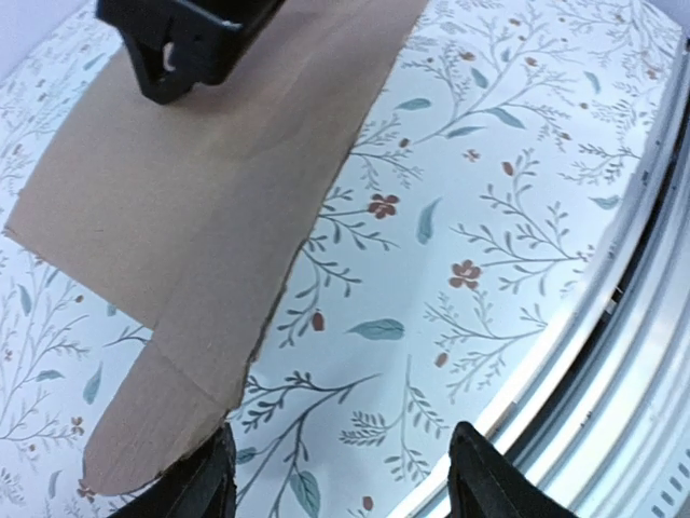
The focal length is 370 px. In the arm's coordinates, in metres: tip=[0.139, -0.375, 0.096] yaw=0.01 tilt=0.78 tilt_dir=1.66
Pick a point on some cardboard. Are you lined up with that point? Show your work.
Cardboard: at (178, 209)
Going straight down, the gripper lands at: (355, 414)
Error right in the picture: about -0.076 m
Error up in the picture: about 0.088 m
Picture right, in the arm's axes = (cos(yaw), sin(yaw)) = (cos(0.01), sin(0.01)) = (1.000, 0.010)
Picture up, in the arm's axes = (-sin(yaw), cos(yaw)) = (-0.010, 1.000)
Move = error right * picture right + error up * picture up = -0.076 * (1.000, 0.010) + 0.088 * (-0.010, 1.000) = (-0.077, 0.087) m
Goal = tip + move = (0.139, -0.375) + (-0.077, 0.087) = (0.062, -0.288) m
Distance to move = sqrt((-0.077)^2 + 0.087^2) = 0.116 m
Lined up (within 0.02 m)? 0.116 >= 0.02, so no
